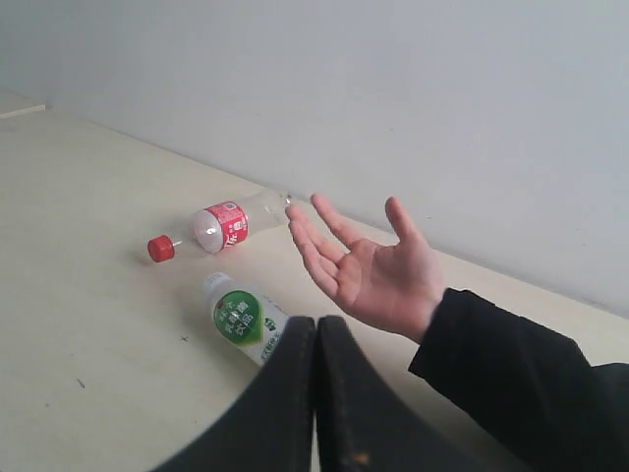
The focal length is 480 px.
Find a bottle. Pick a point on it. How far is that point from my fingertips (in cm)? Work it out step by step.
Where the fingertips would meet: at (311, 345), depth: about 12.0 cm
Bottle: at (223, 225), depth: about 62.8 cm
Forward = object depth - fingertip depth = 62.8 - 12.0 = 50.8 cm
Right of the fingertips: about -11.6 cm
Down from the fingertips: about -2.1 cm
Total distance = sqrt(forward^2 + right^2 + down^2) = sqrt(50.8^2 + (-11.6)^2 + (-2.1)^2) = 52.1 cm
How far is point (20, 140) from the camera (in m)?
0.868
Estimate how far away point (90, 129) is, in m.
0.952
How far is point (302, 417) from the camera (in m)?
0.075
